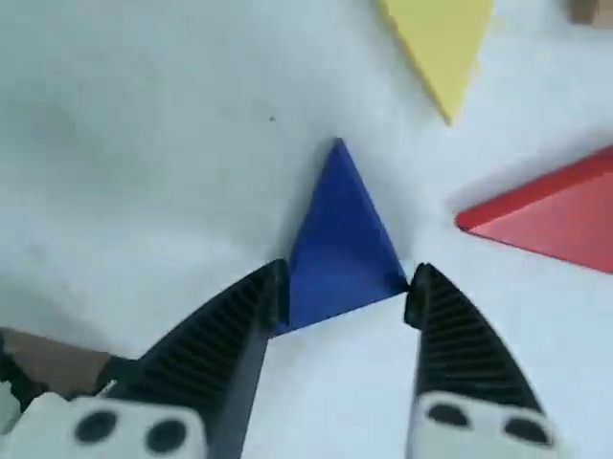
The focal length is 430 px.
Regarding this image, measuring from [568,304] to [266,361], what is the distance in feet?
0.32

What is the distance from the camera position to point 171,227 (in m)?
0.13

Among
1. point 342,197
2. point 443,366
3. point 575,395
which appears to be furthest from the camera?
point 575,395

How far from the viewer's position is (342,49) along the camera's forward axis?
4.09 inches

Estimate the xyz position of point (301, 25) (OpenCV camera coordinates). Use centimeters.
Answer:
(-0.4, -4.8, 10.2)

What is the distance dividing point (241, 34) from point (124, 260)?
0.243 ft

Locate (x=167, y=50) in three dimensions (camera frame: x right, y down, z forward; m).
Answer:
(-0.037, -0.044, 0.106)

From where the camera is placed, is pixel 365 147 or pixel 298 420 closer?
pixel 365 147

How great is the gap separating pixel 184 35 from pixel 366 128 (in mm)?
50

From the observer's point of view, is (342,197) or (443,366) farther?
(342,197)

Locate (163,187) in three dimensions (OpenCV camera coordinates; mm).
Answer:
(-43, -12, 121)

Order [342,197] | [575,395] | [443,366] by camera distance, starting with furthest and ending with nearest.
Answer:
1. [575,395]
2. [342,197]
3. [443,366]

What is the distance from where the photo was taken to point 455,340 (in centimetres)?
9.7

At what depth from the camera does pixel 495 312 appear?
0.433 feet

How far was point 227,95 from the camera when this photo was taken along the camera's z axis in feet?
0.36

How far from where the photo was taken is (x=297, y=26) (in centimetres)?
10.2

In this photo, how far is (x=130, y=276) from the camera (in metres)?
0.13

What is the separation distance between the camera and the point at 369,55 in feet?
0.34

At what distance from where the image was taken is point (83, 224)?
0.416 ft

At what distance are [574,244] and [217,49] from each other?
10.3 centimetres

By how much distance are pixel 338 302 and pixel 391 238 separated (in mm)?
25

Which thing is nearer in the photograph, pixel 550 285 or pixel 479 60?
pixel 479 60

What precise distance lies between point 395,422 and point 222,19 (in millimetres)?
138
